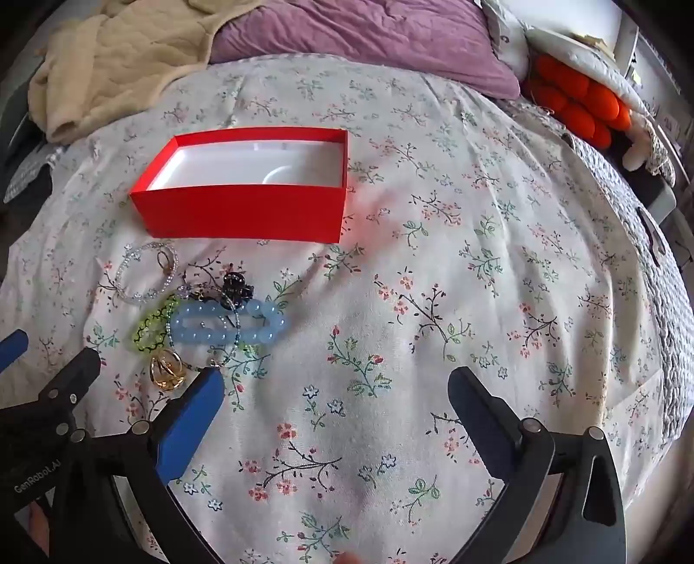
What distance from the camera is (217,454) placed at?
0.423 feet

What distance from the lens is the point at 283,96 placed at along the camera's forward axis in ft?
1.034

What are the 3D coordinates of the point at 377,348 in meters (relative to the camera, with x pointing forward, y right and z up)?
(0.173, 0.025, -0.036)

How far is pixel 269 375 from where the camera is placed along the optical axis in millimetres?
163

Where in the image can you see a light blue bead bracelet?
(228,326)

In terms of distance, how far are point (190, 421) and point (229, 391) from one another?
8.7cm

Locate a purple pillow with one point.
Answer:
(369, 39)

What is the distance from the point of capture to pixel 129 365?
15.1 centimetres

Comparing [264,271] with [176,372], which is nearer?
[176,372]

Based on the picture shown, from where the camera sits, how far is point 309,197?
6.84 inches

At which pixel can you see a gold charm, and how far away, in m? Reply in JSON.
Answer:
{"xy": [171, 266], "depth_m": 0.193}

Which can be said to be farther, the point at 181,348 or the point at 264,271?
the point at 264,271

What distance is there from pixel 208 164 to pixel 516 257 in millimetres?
311

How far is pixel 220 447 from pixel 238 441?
0.041 feet

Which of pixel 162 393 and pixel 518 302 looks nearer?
pixel 162 393

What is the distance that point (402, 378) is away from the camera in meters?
0.164

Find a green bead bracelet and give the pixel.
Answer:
(154, 326)

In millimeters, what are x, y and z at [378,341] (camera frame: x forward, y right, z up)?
(175, 26, -32)

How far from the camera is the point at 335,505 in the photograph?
0.397 ft

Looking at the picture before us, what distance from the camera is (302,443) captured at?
0.141 m

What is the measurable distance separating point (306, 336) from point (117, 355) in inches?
6.05
